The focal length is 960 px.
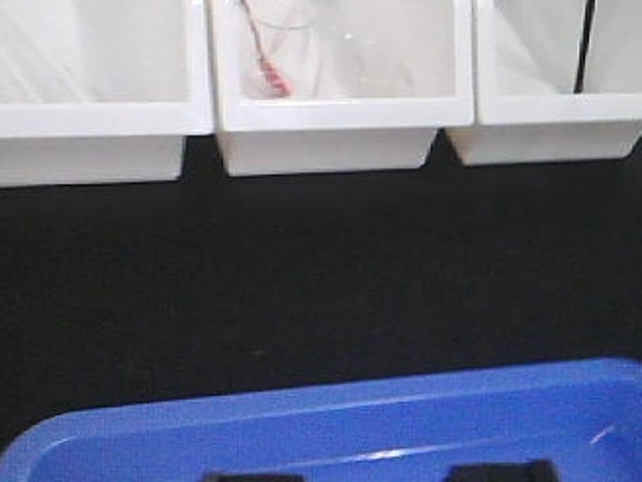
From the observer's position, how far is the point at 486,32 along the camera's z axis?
581mm

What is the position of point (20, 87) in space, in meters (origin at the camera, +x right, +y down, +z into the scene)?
(-0.190, -0.097, 0.633)

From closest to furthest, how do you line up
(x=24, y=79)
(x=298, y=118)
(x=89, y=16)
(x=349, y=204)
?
1. (x=298, y=118)
2. (x=349, y=204)
3. (x=24, y=79)
4. (x=89, y=16)

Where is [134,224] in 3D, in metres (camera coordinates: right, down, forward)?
(-0.105, -0.009, 0.553)

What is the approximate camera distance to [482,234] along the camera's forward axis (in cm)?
59.6

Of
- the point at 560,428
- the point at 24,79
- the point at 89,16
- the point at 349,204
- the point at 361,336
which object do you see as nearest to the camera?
the point at 560,428

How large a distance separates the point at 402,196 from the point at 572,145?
0.135 metres

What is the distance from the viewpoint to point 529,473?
107mm

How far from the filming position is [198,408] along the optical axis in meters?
0.429

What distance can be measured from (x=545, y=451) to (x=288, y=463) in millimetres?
131

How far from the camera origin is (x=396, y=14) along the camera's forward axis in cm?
64.5

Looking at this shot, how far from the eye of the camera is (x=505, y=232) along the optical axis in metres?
0.601

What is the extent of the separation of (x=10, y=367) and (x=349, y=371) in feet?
0.542

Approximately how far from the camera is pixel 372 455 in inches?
17.90

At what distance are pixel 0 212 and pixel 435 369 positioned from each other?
0.829ft

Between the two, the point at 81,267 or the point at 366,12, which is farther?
the point at 366,12

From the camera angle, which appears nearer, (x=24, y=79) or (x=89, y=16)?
(x=24, y=79)

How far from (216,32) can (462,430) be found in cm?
25.0

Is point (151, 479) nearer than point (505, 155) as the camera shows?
Yes

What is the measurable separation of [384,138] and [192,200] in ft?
0.407

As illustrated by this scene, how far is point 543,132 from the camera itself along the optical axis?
0.635 metres

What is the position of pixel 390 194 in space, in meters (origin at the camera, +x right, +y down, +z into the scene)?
(0.044, -0.028, 0.608)

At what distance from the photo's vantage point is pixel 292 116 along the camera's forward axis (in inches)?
21.61
